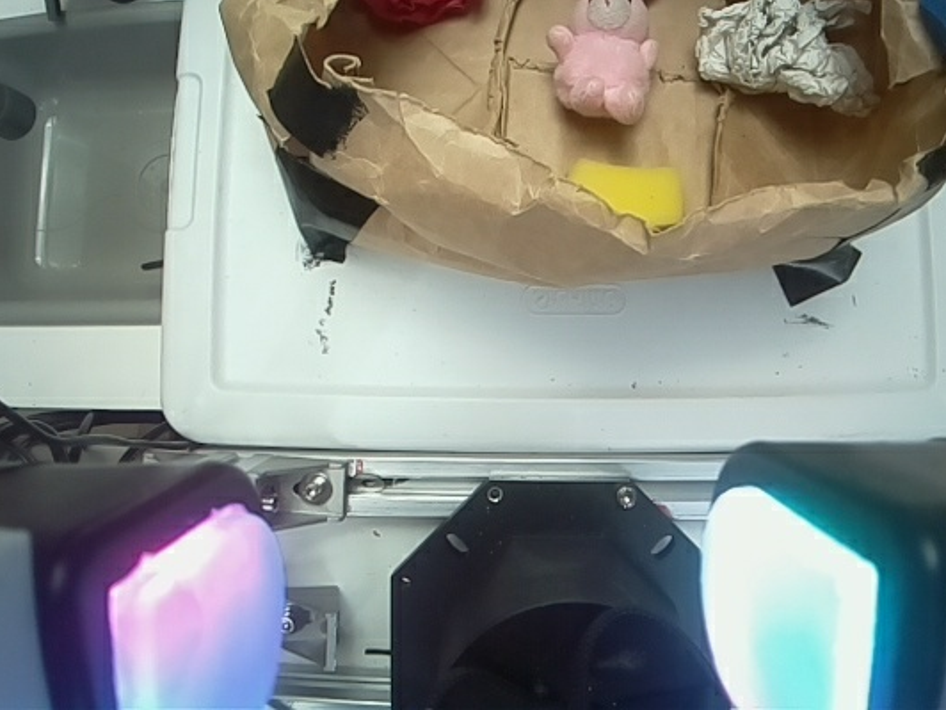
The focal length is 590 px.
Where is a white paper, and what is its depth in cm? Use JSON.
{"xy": [785, 43], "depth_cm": 25.4}
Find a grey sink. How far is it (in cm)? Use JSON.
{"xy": [50, 177], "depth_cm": 32.5}
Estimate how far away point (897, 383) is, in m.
0.275
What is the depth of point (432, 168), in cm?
17.7
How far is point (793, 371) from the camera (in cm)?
27.7
